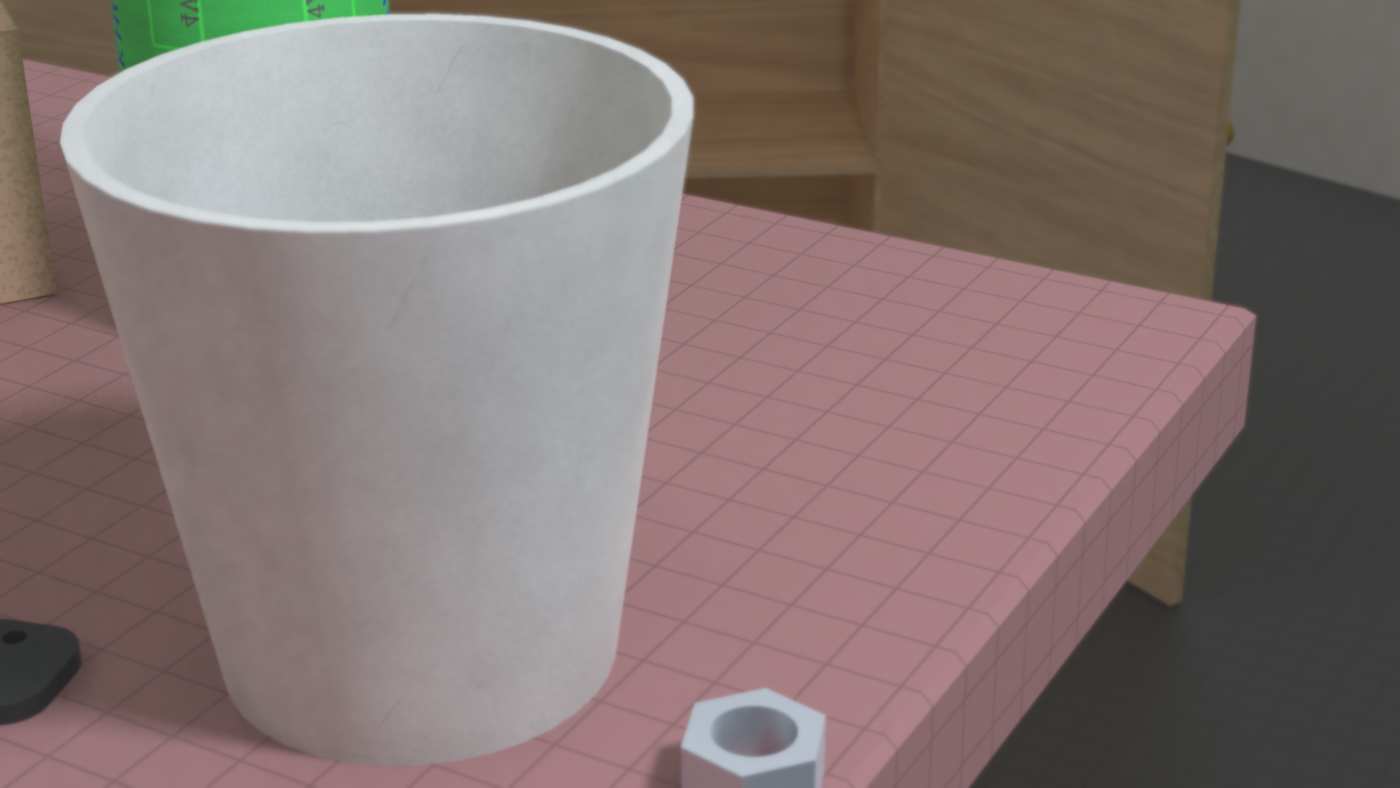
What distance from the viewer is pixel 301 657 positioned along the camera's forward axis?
1.107 feet

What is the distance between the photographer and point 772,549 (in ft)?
1.317

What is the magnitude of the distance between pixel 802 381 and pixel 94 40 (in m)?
1.699

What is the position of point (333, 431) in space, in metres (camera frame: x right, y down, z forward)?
(-0.049, 0.005, 0.311)

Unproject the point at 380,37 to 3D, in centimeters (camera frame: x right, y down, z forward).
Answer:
(-5.1, -5.6, 37.0)

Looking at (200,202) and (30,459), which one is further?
(30,459)

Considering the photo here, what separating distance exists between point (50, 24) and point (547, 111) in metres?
1.787

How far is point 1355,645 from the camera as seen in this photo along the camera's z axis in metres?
1.969

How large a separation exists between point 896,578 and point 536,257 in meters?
0.115

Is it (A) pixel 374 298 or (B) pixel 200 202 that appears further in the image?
(B) pixel 200 202

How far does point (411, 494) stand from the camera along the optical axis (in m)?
0.318

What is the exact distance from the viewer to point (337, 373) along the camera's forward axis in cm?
30.6

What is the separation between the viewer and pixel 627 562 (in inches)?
14.23

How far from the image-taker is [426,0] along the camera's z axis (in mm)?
2312

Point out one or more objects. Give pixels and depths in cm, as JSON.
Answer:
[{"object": "nut", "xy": [753, 743], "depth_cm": 34.5}]

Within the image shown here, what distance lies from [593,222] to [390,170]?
0.260 ft

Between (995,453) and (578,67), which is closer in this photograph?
(578,67)

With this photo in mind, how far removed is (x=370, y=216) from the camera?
37.9cm
